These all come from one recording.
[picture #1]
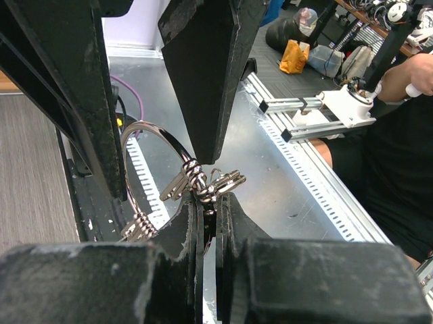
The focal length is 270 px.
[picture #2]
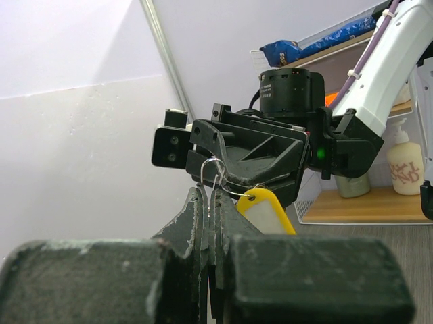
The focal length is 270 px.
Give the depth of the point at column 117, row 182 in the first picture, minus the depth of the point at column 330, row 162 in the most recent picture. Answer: -18.2 centimetres
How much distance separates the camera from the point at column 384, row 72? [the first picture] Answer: 77.9 centimetres
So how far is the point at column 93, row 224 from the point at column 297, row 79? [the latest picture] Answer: 69.0 centimetres
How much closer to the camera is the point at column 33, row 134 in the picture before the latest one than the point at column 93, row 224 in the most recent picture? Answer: 28.7 centimetres
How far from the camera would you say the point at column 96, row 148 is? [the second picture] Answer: 78.6 centimetres
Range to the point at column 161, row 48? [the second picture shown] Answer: 100.5 centimetres
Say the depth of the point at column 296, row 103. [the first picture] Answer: 80.1 centimetres
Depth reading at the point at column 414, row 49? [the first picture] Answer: 206.3 centimetres
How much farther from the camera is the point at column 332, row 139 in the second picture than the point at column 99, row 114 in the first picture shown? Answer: 20.1 centimetres
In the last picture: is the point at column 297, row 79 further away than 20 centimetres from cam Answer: yes
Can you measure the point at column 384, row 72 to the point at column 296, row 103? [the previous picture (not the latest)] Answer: 27.4 centimetres
